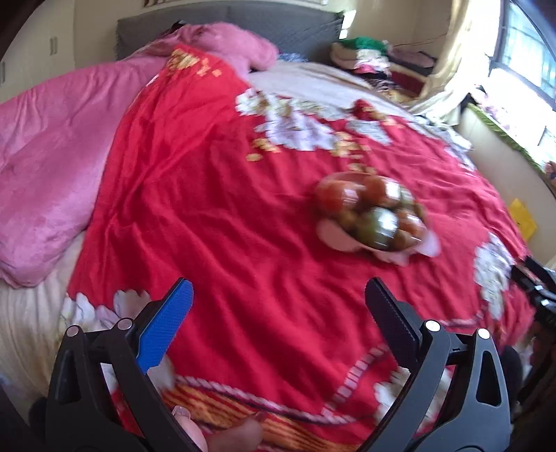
nearer item, the spot at pixel (386,167) vs the spot at pixel (321,385) ... the spot at pixel (321,385)
distance from camera to the spot at pixel (375,132) ... 42 cm
distance camera to the spot at pixel (217,192) ... 24 cm
deeper of the spot at pixel (152,82) and the spot at pixel (276,264) ... the spot at pixel (152,82)
the spot at pixel (335,142) depth estimate ... 35 cm
Distance (the spot at pixel (321,385), the spot at pixel (217,192)) ... 22 cm
the spot at pixel (335,142) → the spot at pixel (375,132) length ... 15 cm
